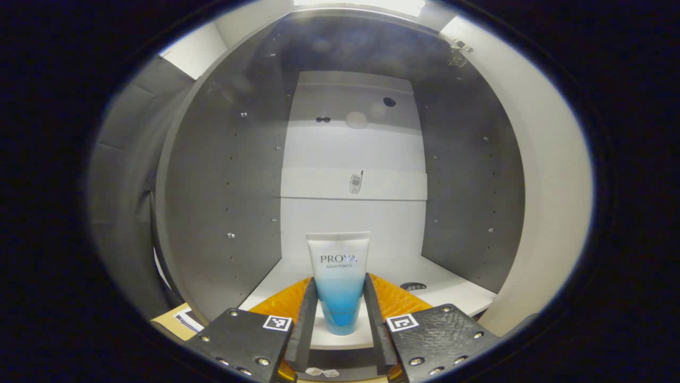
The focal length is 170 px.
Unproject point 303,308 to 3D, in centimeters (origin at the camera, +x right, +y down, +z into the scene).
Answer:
(-2.2, 8.1, 8.0)

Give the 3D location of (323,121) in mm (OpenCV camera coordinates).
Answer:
(-42, -229, 439)

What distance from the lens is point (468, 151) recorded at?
239 millimetres

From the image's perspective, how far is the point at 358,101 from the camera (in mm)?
455

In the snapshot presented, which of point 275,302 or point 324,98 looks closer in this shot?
point 275,302

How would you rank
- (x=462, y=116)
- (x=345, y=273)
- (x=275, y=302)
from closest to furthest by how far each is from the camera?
(x=275, y=302)
(x=345, y=273)
(x=462, y=116)

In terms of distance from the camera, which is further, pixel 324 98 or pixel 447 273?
pixel 324 98

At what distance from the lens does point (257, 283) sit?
0.759ft

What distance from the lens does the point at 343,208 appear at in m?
0.411

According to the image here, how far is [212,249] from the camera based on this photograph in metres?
0.138

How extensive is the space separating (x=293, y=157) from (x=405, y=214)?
339 millimetres

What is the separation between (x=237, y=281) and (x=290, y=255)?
0.226 m

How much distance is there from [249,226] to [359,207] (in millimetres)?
264

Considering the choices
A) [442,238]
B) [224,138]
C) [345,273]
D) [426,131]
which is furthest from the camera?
[426,131]

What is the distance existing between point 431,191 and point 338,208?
0.792ft

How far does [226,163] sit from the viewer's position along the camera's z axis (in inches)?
6.70

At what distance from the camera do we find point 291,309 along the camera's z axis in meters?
0.078

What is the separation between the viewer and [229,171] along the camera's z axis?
181 mm

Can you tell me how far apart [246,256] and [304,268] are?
0.492 ft

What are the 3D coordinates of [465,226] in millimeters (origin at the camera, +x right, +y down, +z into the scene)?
(233, 71, 242)

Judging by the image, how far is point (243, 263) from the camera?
7.90 inches

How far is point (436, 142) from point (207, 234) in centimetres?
47.9

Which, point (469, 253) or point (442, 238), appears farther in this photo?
point (442, 238)
